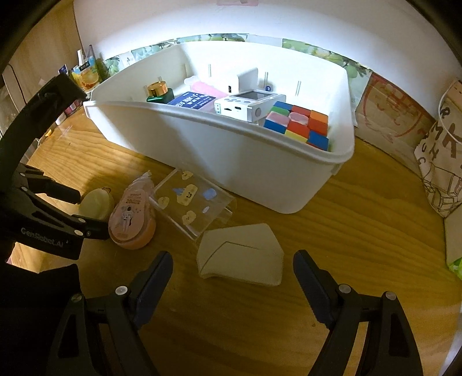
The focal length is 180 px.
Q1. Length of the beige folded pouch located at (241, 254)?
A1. ~5.8 cm

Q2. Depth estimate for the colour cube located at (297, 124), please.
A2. ~12.7 cm

